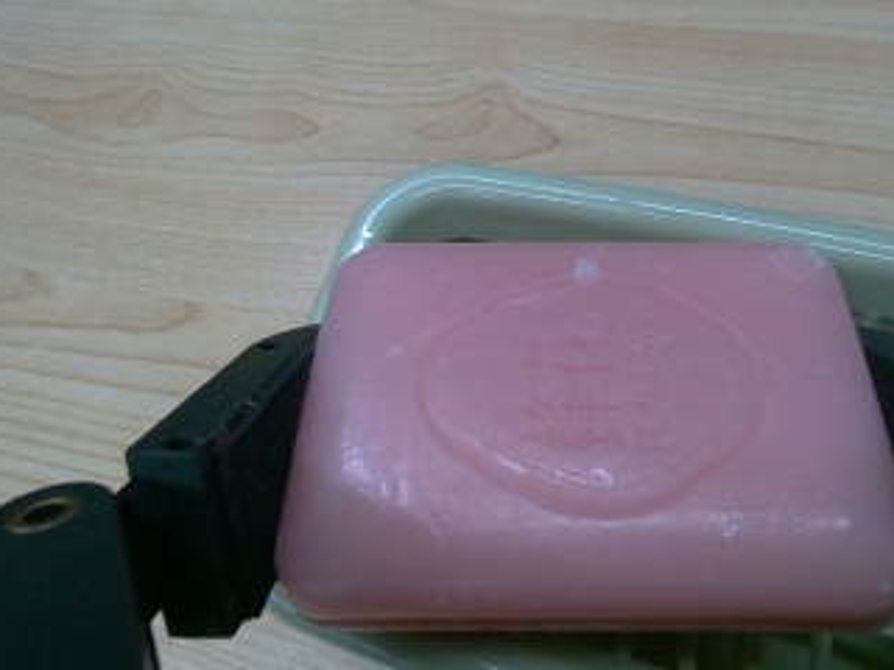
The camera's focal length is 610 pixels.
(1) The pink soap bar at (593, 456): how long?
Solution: about 7.4 centimeters
